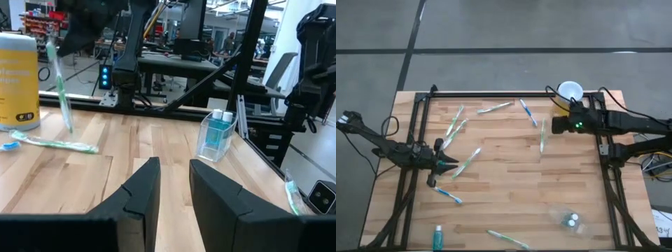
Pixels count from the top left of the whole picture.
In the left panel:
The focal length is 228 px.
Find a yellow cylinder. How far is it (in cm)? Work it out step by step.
Pixel: (10, 78)
Edges: (7, 34), (15, 129)
Apparent size = √((15 − 7)² + (129 − 34)²) = 95 px
Physical size ≈ 18.5 cm
Depth = focal length × physical size ÷ apparent size = 228 × 18.5 ÷ 95 = 44.4 cm
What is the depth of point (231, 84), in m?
0.759
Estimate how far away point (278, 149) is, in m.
0.830
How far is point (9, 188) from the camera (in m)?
0.316
